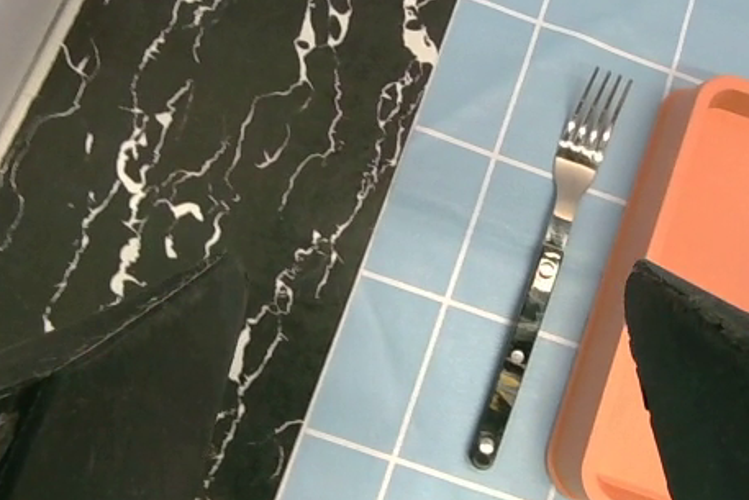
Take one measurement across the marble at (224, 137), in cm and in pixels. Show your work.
Physical span ≈ 18.5 cm
Edge pixels: (50, 73), (382, 196)
Span in pixels = √((382 - 50)² + (196 - 73)²) = 354 px
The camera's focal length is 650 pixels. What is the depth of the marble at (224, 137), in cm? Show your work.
Depth = focal length × physical span / span in pixels = 650 × 18.5 / 354 = 34.0 cm
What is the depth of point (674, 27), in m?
0.369
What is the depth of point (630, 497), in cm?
29.8
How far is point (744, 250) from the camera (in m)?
0.337
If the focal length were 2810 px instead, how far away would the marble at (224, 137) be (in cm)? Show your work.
Depth = focal length × physical span / span in pixels = 2810 × 18.5 / 354 = 146.9 cm
